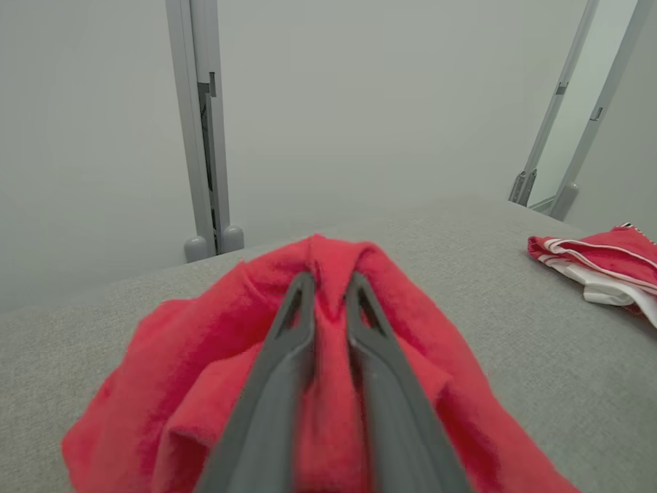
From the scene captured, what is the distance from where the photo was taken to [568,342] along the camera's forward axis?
1.042 ft

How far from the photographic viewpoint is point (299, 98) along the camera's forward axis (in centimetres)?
60.6

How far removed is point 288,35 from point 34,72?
335 mm

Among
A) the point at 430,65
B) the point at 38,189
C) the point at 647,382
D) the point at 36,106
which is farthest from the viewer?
the point at 430,65

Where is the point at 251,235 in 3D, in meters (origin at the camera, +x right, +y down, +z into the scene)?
(-0.149, -0.021, 0.703)

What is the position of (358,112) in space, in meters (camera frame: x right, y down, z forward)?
(0.058, -0.257, 0.680)

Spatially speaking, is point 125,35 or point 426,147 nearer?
point 125,35

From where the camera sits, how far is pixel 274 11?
515mm

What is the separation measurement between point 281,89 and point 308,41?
0.284ft

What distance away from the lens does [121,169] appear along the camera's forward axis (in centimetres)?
50.1

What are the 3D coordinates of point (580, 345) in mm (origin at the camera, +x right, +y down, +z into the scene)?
(226, 89, 317)

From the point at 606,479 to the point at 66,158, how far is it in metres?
0.616

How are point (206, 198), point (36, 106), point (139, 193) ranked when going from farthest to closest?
point (206, 198) → point (139, 193) → point (36, 106)

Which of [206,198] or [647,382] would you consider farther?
[206,198]

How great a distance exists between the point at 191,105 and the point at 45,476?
1.537 feet

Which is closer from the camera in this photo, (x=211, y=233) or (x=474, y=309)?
(x=474, y=309)

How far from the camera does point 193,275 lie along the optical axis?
0.344m

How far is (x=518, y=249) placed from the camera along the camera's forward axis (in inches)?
18.34

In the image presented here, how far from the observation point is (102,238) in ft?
1.737

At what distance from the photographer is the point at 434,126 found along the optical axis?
2.634 ft

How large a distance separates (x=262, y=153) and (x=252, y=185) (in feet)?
0.200

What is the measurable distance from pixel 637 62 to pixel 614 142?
19.6 cm

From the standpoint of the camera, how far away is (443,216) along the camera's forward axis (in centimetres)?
54.4
